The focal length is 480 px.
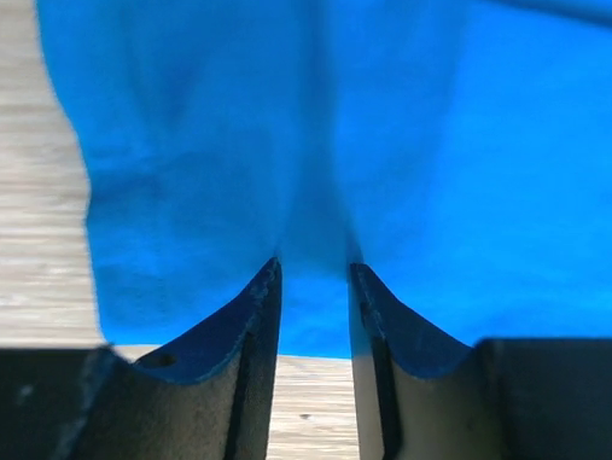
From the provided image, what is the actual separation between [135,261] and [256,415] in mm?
85

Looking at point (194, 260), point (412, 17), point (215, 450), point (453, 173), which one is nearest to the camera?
point (215, 450)

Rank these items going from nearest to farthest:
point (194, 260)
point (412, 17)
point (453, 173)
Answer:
point (412, 17) → point (453, 173) → point (194, 260)

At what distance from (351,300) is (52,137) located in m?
0.097

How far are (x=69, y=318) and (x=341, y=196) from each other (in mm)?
118

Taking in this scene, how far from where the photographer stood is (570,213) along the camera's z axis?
135 millimetres

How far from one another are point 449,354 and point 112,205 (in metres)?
0.109

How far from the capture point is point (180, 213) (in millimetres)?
144

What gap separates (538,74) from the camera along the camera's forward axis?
0.364 ft

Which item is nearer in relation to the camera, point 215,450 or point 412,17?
point 215,450

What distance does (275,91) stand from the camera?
0.387 feet

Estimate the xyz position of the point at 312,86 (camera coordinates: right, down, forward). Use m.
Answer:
(0.002, -0.036, 0.116)

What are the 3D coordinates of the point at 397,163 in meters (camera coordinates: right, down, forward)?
(0.025, -0.018, 0.129)

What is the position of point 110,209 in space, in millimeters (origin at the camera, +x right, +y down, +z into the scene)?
(-59, -6, 145)

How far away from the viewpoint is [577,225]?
5.42 inches

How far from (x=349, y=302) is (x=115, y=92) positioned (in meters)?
0.090

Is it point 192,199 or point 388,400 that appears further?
point 192,199

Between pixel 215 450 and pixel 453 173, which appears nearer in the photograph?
pixel 215 450

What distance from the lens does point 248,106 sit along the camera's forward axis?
12.1cm

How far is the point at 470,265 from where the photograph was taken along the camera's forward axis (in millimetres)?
150

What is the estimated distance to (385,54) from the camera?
111mm

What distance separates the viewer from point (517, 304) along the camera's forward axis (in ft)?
0.520

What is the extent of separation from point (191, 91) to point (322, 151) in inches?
1.46
